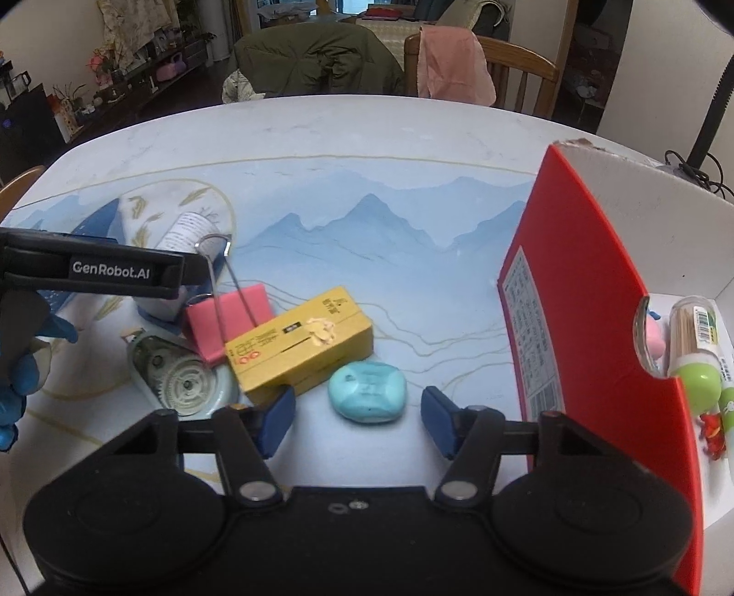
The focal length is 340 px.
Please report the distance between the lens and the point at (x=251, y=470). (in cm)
Approximately 6.3 centimetres.

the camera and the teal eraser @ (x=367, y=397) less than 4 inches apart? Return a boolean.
false

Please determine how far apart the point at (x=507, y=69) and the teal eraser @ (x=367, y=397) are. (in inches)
I get 41.3 inches.

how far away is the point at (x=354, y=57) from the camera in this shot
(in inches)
Somewhere near 32.4 inches.

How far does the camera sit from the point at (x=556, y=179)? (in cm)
13.0 centimetres.

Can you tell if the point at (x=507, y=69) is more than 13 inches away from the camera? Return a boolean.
true

